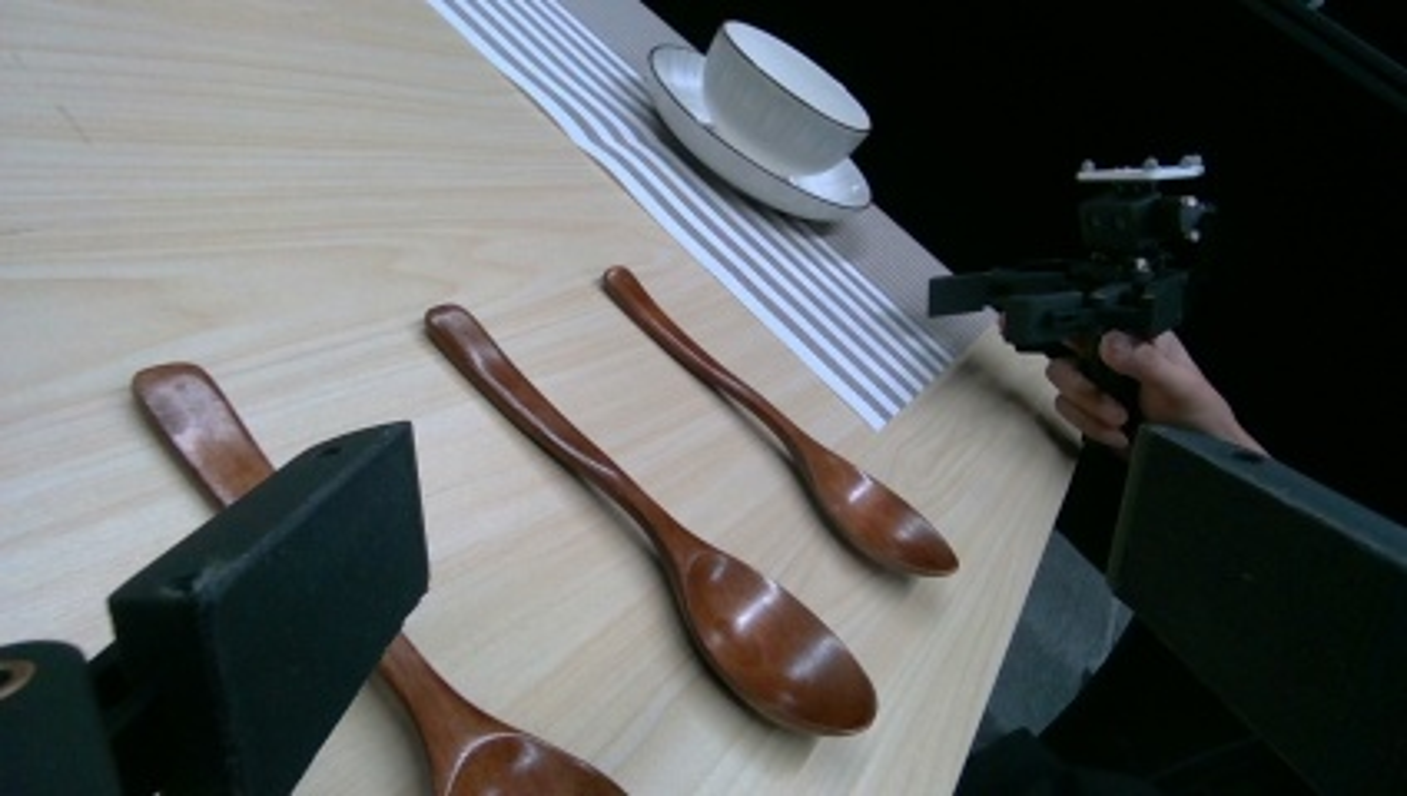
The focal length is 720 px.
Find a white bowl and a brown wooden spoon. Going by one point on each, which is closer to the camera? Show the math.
White bowl: at (784, 111), depth ≈ 43.7 cm
Brown wooden spoon: at (778, 658), depth ≈ 20.2 cm
Compare the depths: 20.2 < 43.7
Closer to the camera: brown wooden spoon
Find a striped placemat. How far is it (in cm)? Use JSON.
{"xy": [827, 280], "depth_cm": 44.6}
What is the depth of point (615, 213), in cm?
36.2
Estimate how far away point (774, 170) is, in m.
0.465
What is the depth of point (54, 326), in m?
0.173
